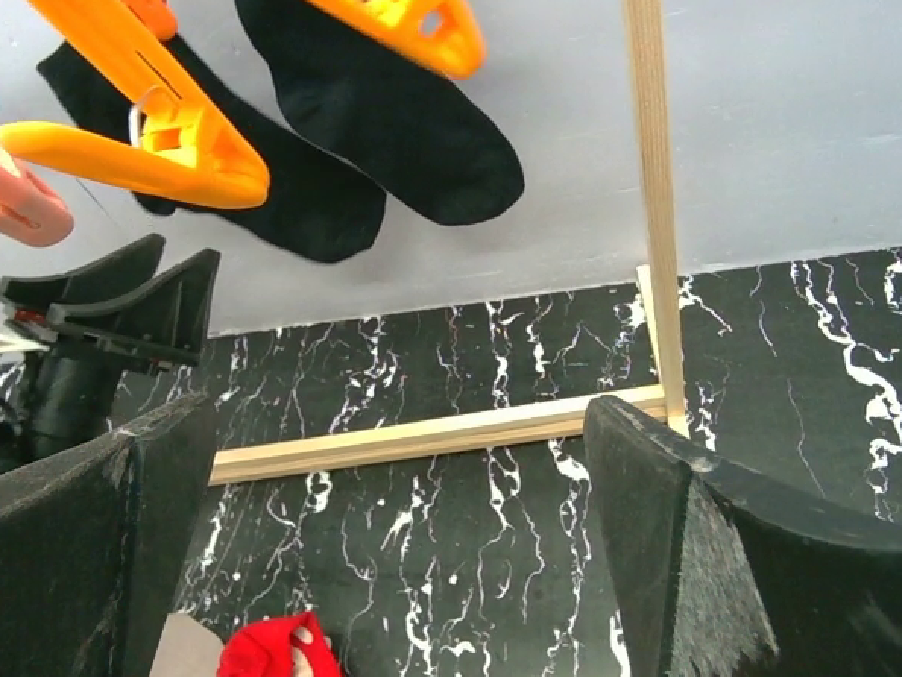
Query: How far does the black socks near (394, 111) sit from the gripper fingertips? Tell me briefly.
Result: Roughly 31cm.
